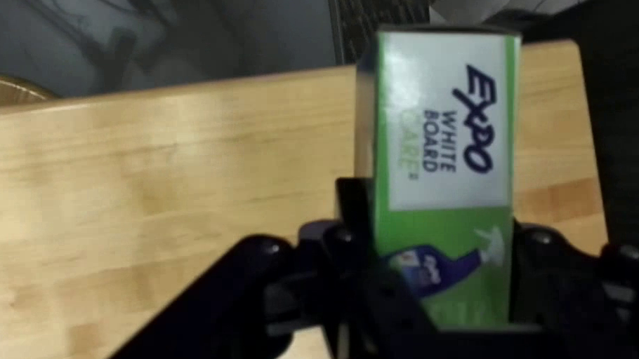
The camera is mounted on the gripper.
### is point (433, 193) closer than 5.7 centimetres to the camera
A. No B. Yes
A

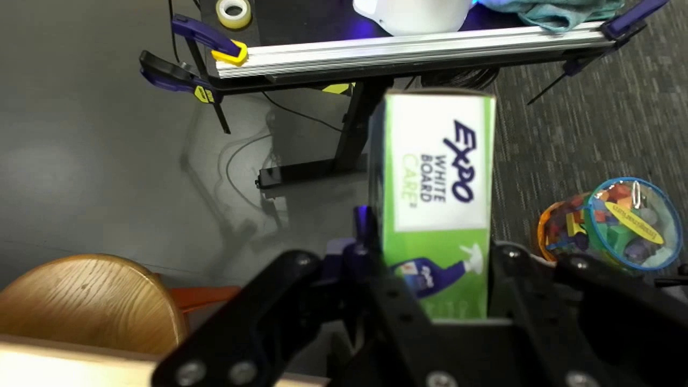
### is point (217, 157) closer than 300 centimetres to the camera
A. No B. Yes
B

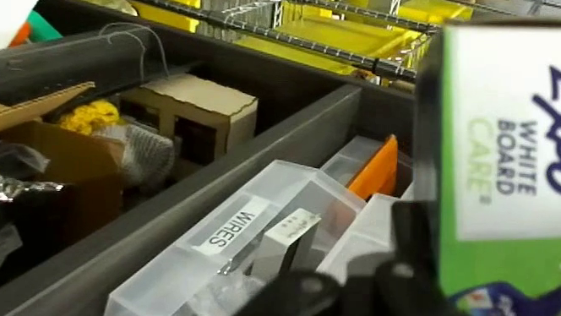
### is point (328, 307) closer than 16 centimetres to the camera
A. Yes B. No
A

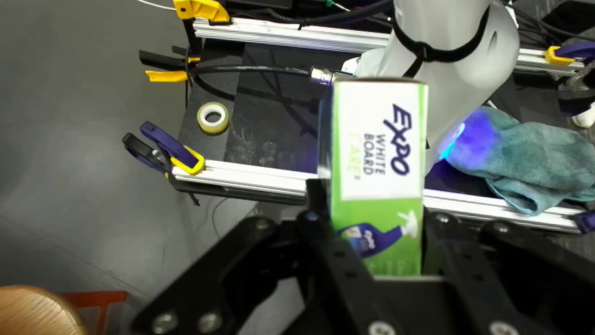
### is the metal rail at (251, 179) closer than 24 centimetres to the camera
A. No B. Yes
A

